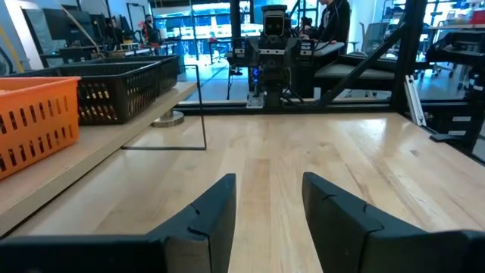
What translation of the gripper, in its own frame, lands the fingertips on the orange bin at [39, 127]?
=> 0.165 metres left, 0.001 metres up, 0.078 metres forward
